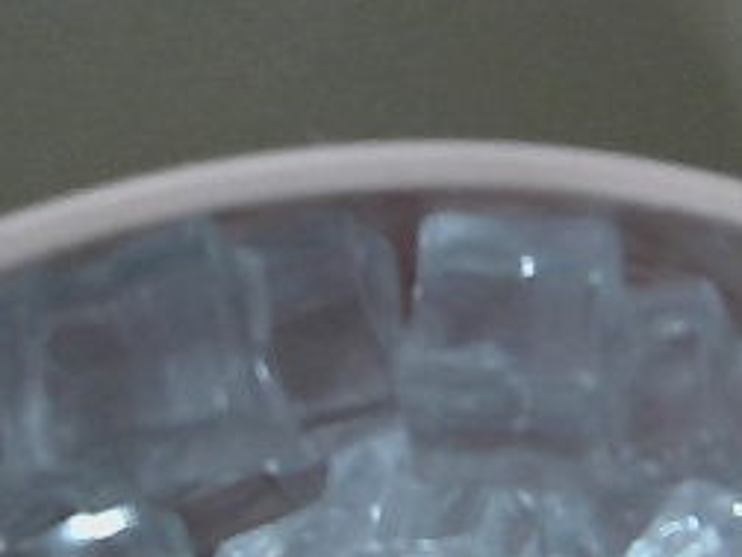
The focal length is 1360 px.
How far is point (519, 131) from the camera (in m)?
0.209
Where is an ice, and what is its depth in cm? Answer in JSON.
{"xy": [513, 331], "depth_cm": 14.3}
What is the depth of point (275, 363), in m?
0.141
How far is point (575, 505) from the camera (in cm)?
15.4
